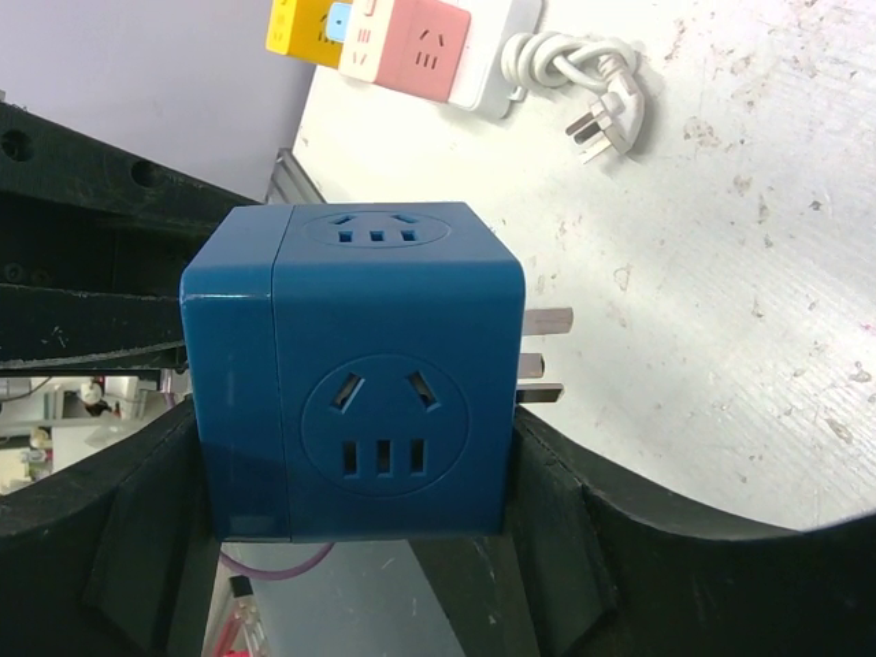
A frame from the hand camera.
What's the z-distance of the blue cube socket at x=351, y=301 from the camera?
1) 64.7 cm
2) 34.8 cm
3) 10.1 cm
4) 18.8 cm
3
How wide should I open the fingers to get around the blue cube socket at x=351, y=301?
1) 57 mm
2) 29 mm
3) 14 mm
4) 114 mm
1
